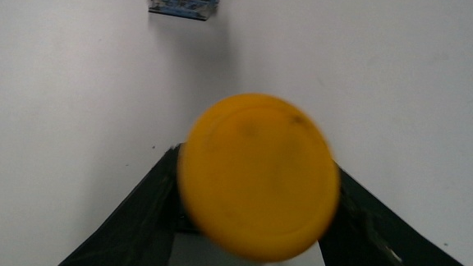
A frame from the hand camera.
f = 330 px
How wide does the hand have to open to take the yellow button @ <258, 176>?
0.04 meters
